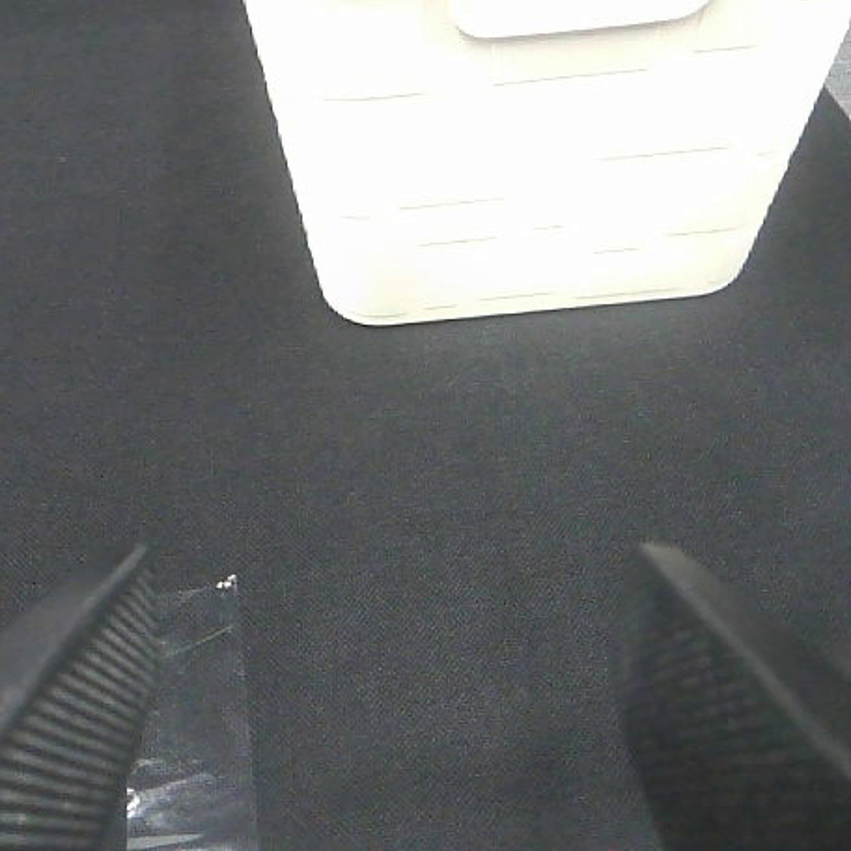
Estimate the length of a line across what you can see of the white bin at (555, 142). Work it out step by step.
Physical size ≈ 21.0 cm
Edges: (280, 140), (797, 140)
Size in pixels = 797 - 280 = 517 px
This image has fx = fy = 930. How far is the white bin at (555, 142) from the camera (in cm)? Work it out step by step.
Depth = focal length * physical size / size in pixels = 930 * 21.0 / 517 = 37.8 cm
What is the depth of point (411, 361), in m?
0.450
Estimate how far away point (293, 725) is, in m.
0.346
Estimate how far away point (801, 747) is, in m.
0.082
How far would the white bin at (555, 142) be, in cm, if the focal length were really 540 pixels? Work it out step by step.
Depth = focal length * physical size / size in pixels = 540 * 21.0 / 517 = 21.9 cm
